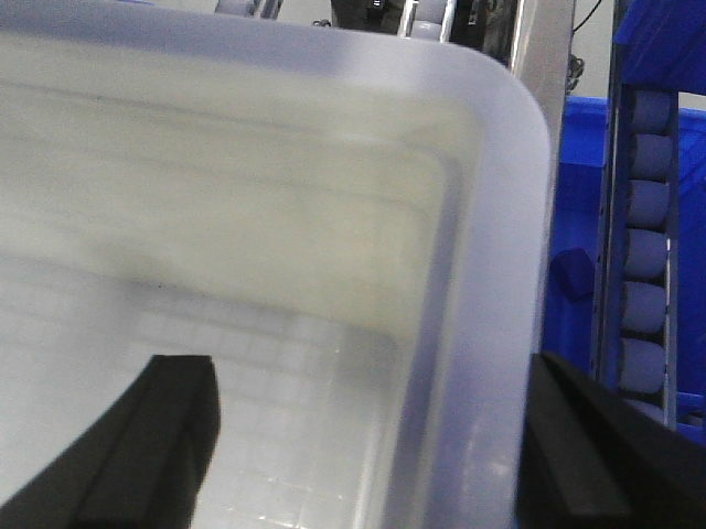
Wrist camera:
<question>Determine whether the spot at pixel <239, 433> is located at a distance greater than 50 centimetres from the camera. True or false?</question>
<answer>False</answer>
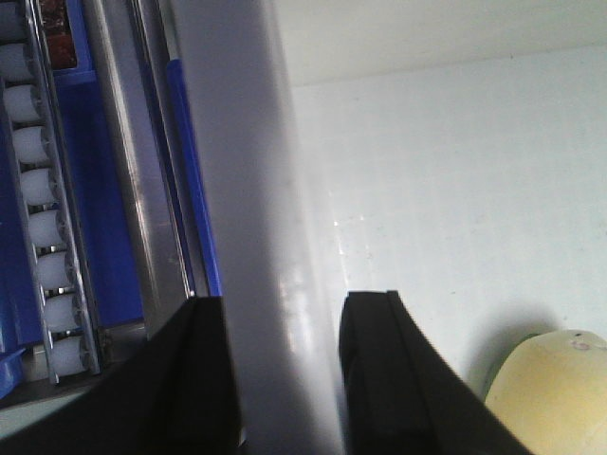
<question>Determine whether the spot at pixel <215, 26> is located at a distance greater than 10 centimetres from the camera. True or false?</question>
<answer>False</answer>
